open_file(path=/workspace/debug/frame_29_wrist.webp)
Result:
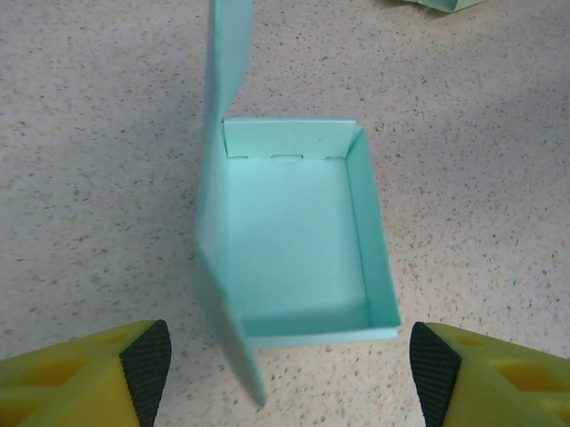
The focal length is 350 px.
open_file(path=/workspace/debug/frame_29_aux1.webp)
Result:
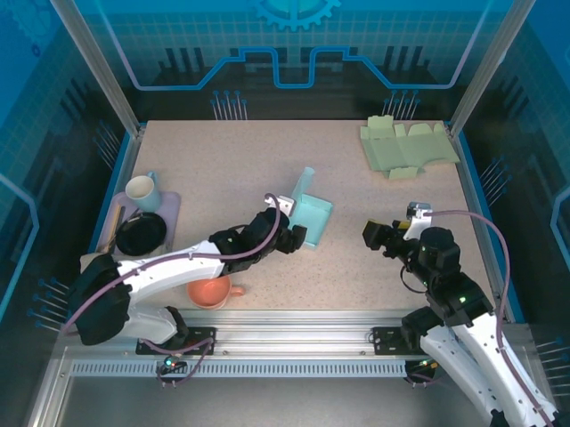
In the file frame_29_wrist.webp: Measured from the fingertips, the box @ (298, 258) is 16cm away.
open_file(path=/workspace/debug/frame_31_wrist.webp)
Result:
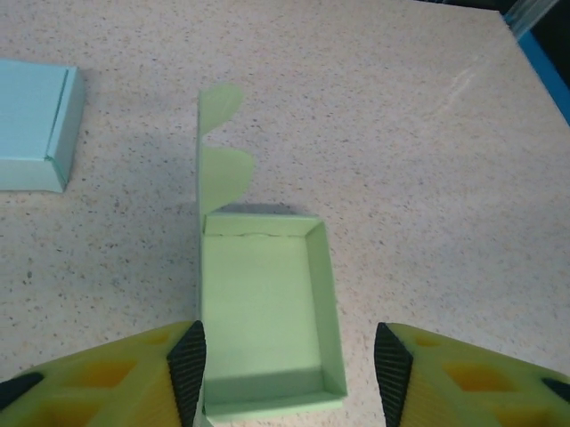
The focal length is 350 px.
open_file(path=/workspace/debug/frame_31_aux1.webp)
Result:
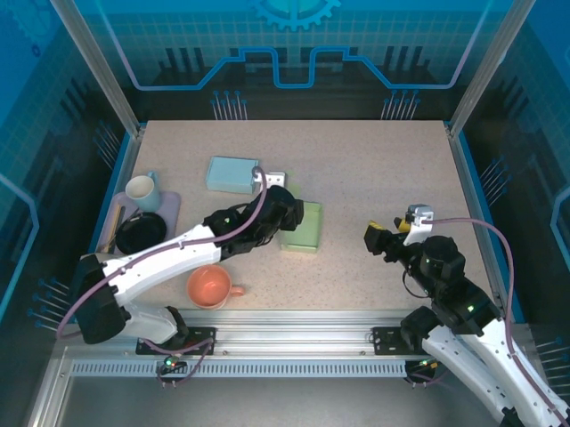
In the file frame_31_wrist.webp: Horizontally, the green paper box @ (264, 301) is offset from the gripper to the left.
